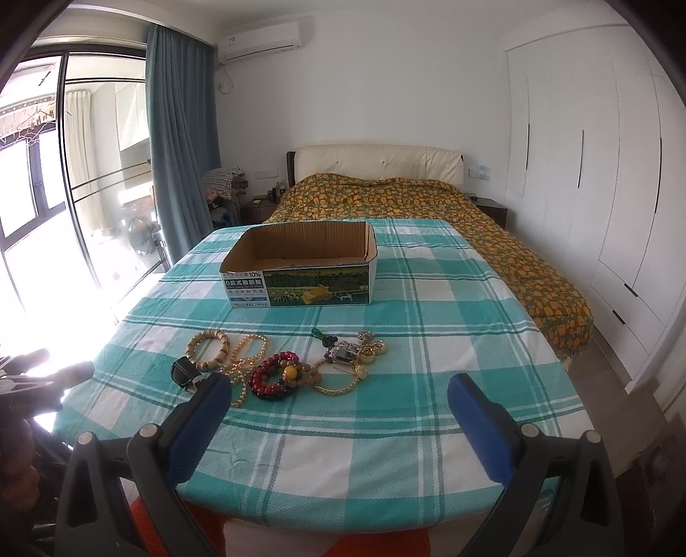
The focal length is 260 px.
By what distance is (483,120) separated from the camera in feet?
6.470

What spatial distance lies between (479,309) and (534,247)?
7.486 feet

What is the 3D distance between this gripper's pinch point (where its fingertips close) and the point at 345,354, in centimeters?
23.8

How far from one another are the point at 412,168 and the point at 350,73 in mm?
1154

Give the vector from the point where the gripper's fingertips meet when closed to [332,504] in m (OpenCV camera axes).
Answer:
(-0.007, 0.168, 0.070)

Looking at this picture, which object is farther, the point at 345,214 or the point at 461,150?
the point at 461,150

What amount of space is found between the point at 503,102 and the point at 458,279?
2814 millimetres

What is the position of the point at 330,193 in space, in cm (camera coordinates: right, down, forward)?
(-6.4, -86.9, 211.3)

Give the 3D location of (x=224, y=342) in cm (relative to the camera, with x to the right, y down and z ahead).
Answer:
(-18.1, 7.4, 38.7)

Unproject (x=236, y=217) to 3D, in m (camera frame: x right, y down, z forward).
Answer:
(-1.004, -0.784, 2.394)

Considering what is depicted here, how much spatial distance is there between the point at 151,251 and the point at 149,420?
96.36 inches

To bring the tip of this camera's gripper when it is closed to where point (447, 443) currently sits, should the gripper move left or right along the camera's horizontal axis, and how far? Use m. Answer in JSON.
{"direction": "right", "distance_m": 0.122}

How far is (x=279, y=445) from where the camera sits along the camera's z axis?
0.259 m

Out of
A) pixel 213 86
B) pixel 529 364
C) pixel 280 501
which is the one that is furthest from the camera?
pixel 213 86

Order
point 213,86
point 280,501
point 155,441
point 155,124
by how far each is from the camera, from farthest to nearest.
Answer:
point 213,86, point 155,124, point 280,501, point 155,441

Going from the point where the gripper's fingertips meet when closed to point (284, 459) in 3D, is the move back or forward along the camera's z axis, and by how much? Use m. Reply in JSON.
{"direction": "forward", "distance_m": 0.115}

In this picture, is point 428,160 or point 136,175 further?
point 428,160

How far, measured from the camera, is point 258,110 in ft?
6.868

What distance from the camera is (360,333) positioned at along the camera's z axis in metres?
0.411

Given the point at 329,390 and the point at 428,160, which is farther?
the point at 428,160

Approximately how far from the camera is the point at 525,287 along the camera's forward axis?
97.6 centimetres

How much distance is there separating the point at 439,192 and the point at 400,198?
40.8 cm

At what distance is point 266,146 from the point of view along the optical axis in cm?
231.7

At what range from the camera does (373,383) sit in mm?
330

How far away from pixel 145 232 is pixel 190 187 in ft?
2.407

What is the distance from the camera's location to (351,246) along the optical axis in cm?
61.8

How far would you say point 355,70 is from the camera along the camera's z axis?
1835 millimetres
